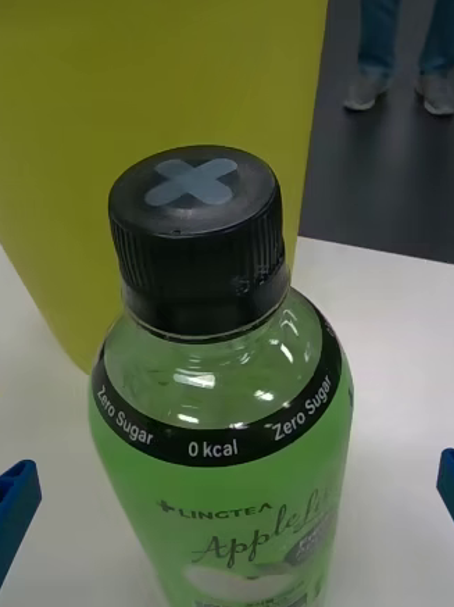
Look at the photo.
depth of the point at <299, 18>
19.8 cm
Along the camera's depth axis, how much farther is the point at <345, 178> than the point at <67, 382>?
145.5 cm
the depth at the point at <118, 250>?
9.3 cm
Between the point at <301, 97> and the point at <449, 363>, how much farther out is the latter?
8.7 cm
